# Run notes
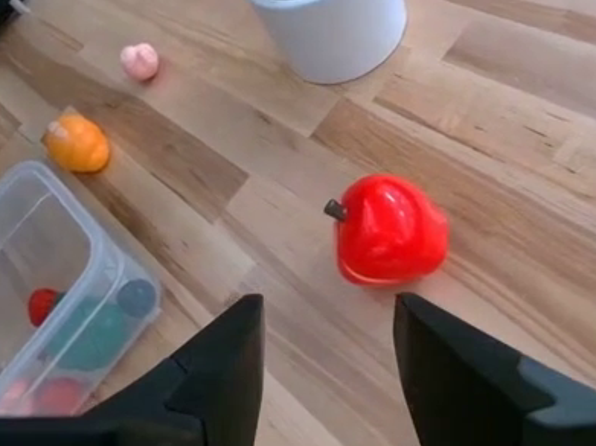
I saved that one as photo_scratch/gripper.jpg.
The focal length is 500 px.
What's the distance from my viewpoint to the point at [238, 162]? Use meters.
0.360m

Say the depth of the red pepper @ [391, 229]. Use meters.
0.240m

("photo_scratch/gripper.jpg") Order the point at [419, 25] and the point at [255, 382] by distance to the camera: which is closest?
the point at [255, 382]

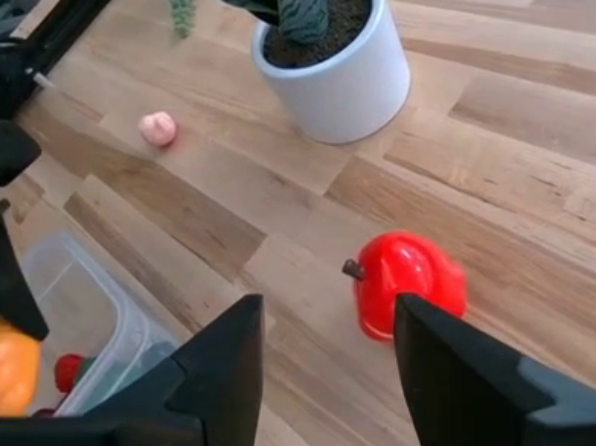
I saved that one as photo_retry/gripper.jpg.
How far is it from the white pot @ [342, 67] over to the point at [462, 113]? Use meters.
0.093m

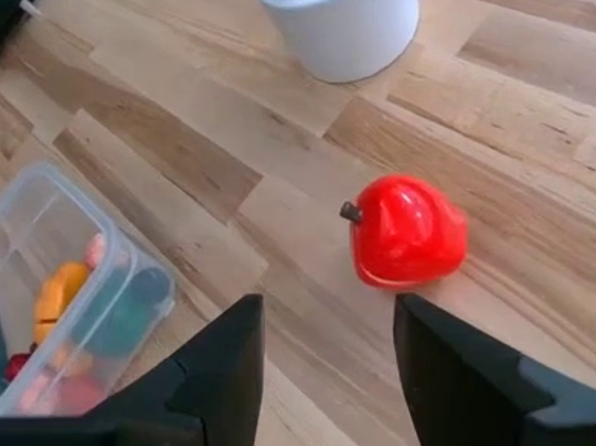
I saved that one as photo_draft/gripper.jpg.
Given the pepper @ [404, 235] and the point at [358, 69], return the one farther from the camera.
the point at [358, 69]

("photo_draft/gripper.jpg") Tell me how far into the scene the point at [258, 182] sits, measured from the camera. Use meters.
0.349m

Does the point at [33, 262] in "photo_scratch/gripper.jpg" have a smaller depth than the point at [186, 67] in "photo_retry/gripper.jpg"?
yes

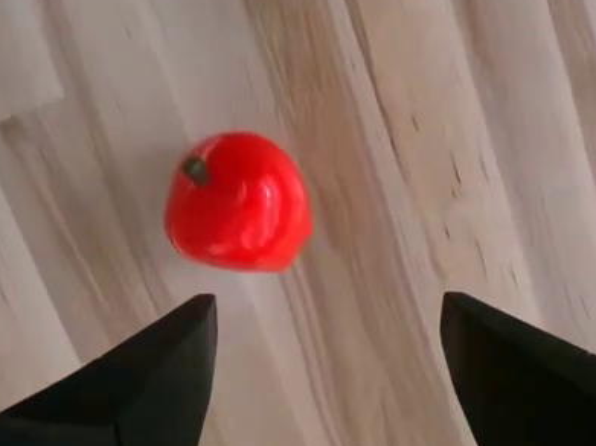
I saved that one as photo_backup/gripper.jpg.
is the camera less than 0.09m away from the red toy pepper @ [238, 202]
no

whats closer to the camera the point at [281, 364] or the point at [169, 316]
the point at [169, 316]

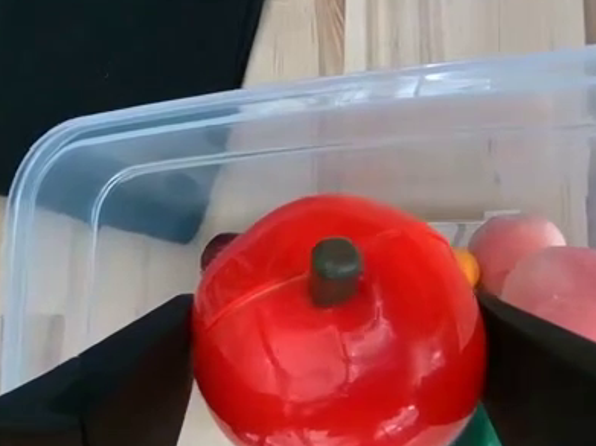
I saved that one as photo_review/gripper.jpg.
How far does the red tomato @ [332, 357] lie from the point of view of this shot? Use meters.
0.079m

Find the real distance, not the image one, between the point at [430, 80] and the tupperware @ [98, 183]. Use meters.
0.104m

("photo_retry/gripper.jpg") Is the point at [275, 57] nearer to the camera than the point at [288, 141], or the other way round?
the point at [275, 57]

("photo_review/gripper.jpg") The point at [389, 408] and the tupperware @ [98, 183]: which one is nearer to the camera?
the point at [389, 408]

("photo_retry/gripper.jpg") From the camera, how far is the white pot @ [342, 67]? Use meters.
0.307m

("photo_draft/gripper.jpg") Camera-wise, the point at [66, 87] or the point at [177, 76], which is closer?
the point at [177, 76]

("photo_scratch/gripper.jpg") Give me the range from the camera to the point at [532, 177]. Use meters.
0.275m

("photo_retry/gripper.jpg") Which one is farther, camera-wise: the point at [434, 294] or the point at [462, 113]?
the point at [462, 113]

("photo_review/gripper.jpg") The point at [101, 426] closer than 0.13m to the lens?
yes

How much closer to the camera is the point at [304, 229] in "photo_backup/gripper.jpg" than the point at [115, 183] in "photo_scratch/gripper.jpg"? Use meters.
0.197m

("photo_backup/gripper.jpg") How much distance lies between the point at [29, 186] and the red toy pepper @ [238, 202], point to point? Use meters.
0.111m

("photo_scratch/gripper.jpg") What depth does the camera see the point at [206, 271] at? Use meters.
0.331m

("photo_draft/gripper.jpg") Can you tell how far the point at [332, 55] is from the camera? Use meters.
0.326m

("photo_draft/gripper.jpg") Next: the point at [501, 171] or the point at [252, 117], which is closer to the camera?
the point at [501, 171]

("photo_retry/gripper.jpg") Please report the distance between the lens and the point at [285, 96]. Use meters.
0.340m

